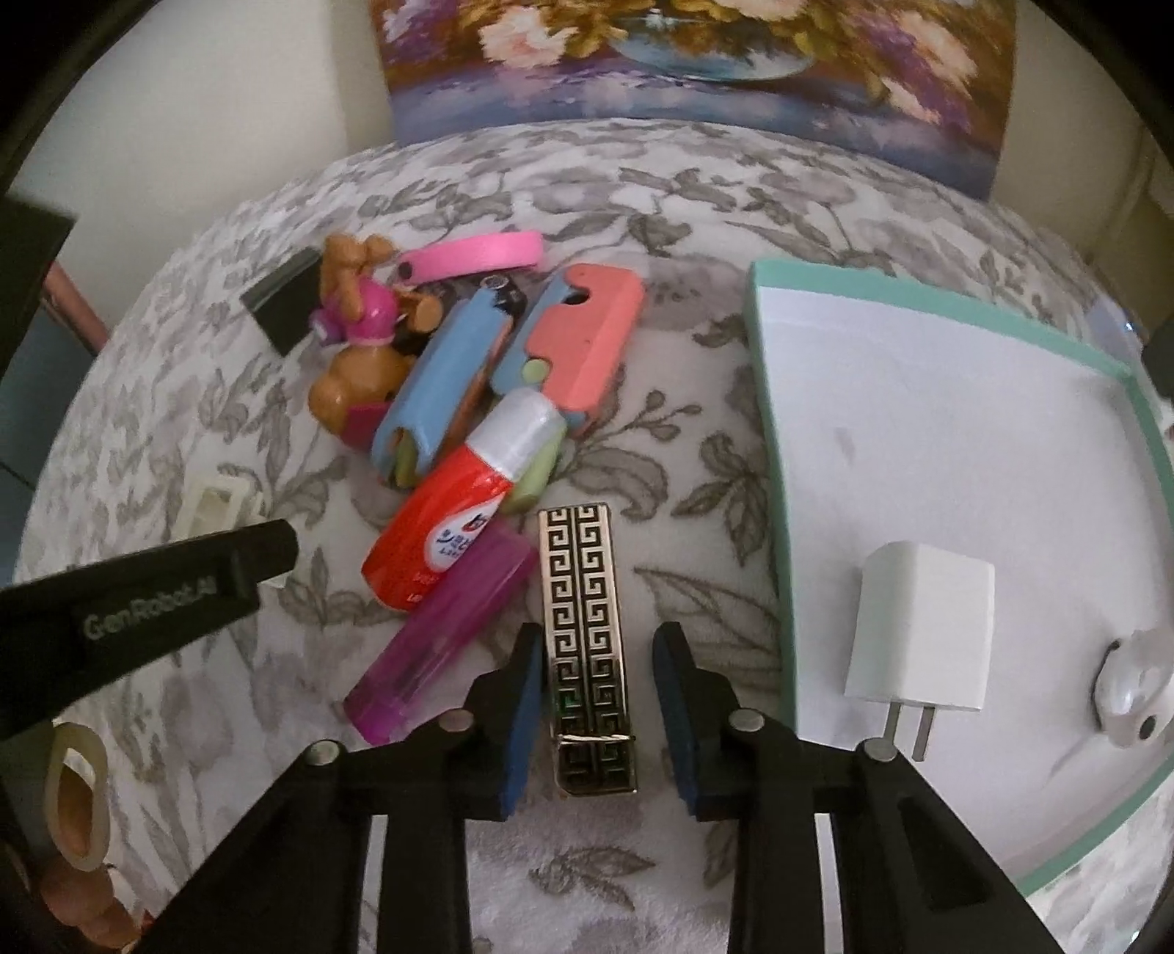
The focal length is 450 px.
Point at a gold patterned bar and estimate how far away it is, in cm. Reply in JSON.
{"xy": [585, 643], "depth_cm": 11.4}
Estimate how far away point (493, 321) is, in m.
0.138
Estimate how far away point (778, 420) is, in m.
0.145
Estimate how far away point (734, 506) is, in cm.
13.8
